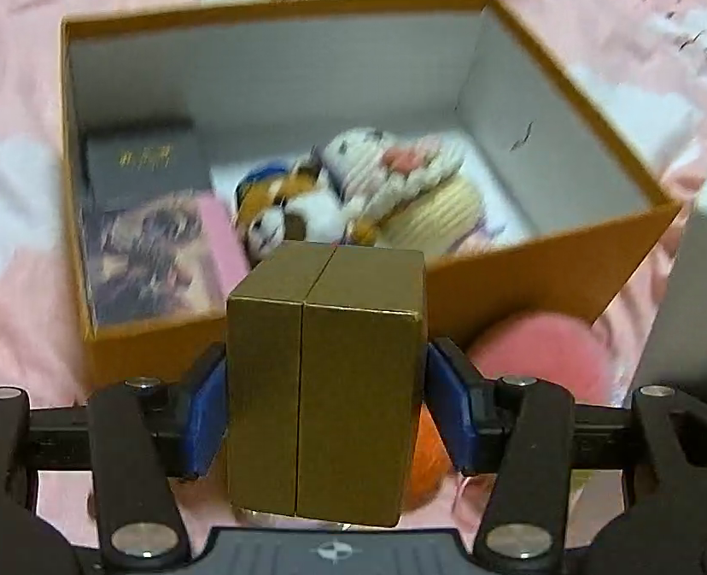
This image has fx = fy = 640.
<question>Next, the distance between the point at (371, 18) and the point at (434, 463). Give it in mm. Leave out the unit.</question>
<answer>285</answer>
<question>How far does the camera sit from the point at (434, 463)? Give it in mm. Leave out the unit.</question>
<answer>274</answer>
<question>From this vantage point, how far off is the point at (363, 453)? Give it in mm. Leave out the unit.</question>
<answer>136</answer>
